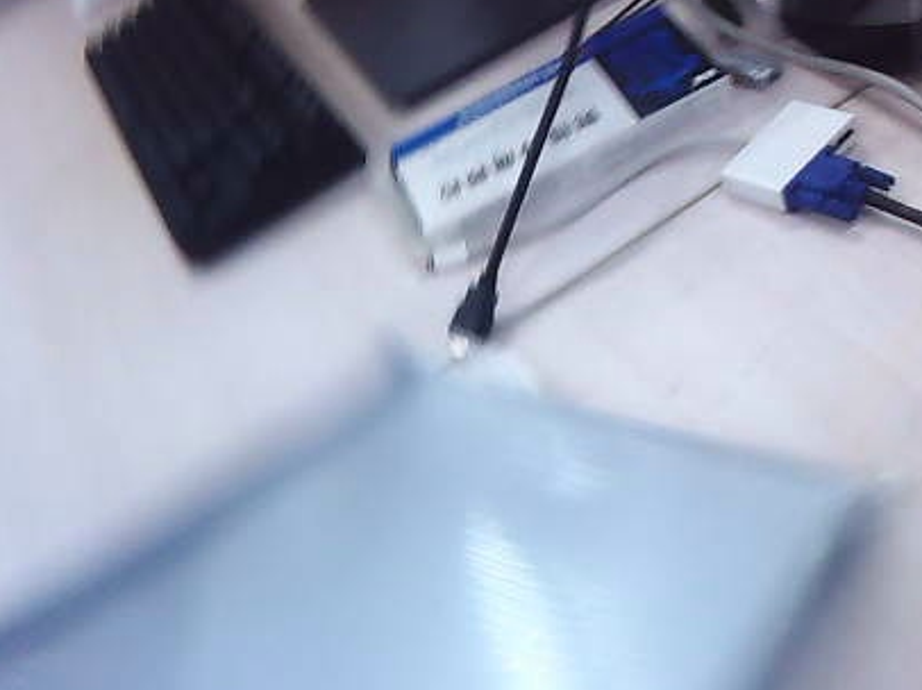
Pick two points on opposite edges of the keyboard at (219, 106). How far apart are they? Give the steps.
Actual size: about 13.4 cm
Edges: (137, 166), (287, 57)
Size in pixels = sqrt((287 - 137)^2 + (166 - 57)^2) = 185 px
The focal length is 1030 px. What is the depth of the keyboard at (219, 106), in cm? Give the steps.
Depth = focal length * actual size / size in pixels = 1030 * 13.4 / 185 = 74.6 cm
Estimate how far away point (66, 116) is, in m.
0.881
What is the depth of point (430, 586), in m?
0.463
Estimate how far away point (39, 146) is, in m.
0.864
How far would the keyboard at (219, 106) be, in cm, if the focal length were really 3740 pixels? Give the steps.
Depth = focal length * actual size / size in pixels = 3740 * 13.4 / 185 = 270.9 cm
